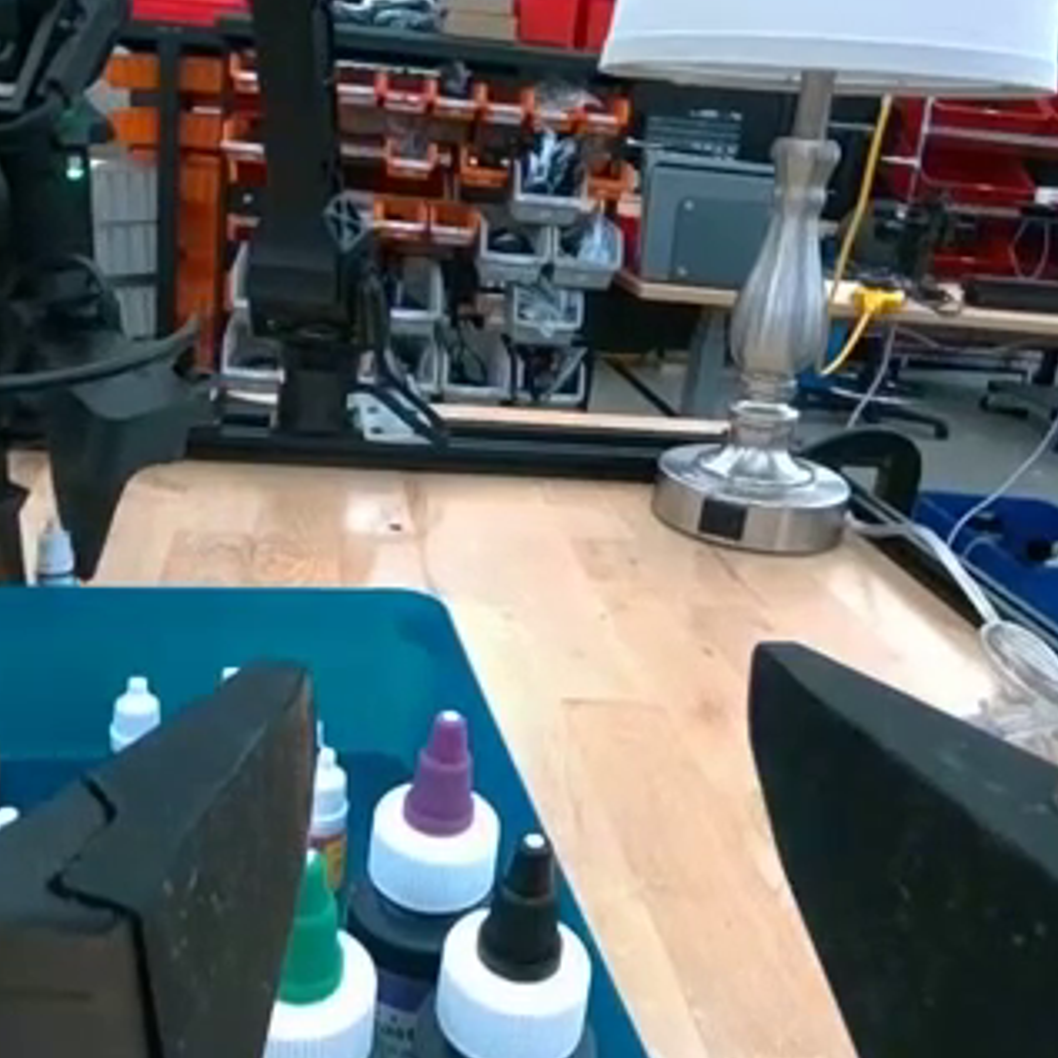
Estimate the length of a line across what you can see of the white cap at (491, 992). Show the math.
Physical size ~ 2.7 cm
Edges: (437, 983), (585, 1008)
Apparent size = sqrt((585 - 437)**2 + (1008 - 983)**2) = 150 px
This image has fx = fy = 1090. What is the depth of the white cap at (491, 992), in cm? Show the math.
Distance from the camera = focal length * physical size / apparent size = 1090 * 2.7 / 150 = 19.6 cm
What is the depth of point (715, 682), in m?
0.51
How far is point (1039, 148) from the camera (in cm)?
327.2
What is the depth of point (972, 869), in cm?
7.0
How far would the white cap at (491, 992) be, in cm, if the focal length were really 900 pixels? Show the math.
Distance from the camera = focal length * physical size / apparent size = 900 * 2.7 / 150 = 16.2 cm
